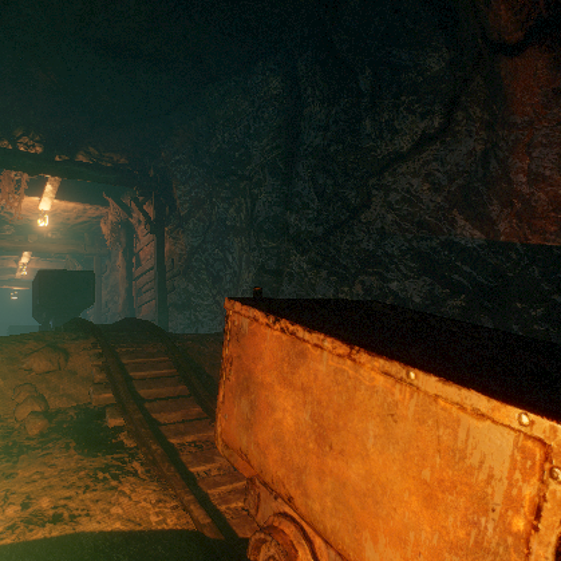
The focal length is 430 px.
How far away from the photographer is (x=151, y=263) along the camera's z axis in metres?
10.7

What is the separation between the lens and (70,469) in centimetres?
279

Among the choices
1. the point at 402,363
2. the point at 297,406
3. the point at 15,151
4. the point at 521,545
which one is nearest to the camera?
the point at 521,545

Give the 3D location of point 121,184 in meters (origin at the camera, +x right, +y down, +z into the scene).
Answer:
(-3.53, -2.12, 9.33)

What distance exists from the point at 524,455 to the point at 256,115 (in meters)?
7.15

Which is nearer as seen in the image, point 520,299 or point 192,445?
point 192,445

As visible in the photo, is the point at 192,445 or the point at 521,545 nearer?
the point at 521,545

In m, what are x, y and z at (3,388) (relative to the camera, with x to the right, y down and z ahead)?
(-2.47, 0.97, 3.71)

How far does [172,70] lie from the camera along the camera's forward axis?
285 inches

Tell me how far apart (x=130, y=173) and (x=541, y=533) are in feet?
31.9

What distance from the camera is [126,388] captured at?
3842mm

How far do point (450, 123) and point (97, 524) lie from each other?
4.55 meters

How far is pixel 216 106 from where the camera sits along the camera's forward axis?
7.74 meters

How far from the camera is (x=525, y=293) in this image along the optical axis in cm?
389

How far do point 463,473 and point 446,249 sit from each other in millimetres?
3886

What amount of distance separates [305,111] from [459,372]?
210 inches

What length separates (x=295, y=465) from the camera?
1582mm

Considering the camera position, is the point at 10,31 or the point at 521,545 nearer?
the point at 521,545

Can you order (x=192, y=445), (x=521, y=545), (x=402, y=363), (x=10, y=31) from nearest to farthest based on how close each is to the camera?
1. (x=521, y=545)
2. (x=402, y=363)
3. (x=192, y=445)
4. (x=10, y=31)

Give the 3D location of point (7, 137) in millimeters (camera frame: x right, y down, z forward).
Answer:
(-5519, -2887, 8447)

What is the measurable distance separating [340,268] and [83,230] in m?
11.9

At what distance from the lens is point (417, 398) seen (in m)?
1.17

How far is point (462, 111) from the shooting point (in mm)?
4325
